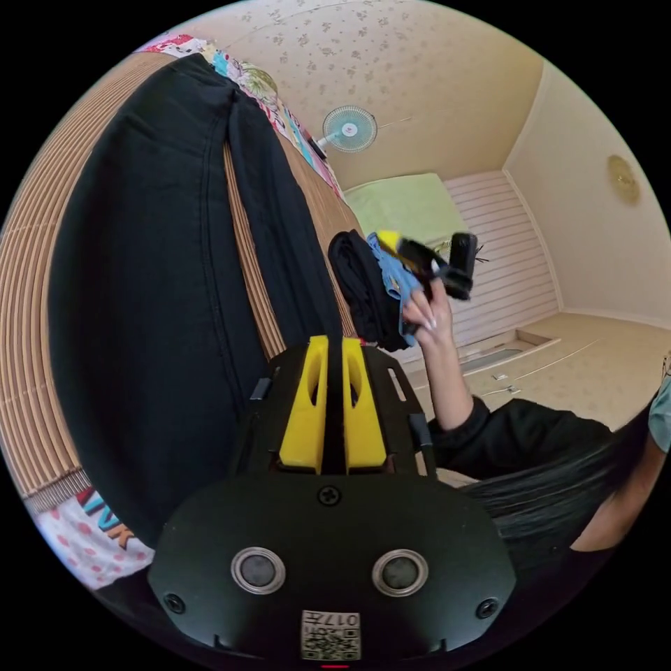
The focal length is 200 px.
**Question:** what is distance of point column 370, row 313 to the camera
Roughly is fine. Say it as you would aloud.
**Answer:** fifty-six centimetres

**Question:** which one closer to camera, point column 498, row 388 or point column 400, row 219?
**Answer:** point column 498, row 388

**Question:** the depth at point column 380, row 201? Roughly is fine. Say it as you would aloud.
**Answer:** two hundred one centimetres

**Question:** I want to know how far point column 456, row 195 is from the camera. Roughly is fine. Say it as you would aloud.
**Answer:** two hundred nine centimetres

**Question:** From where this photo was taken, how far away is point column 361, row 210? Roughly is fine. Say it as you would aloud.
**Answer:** two hundred six centimetres

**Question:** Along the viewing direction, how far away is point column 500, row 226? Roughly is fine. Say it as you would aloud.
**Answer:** two hundred two centimetres

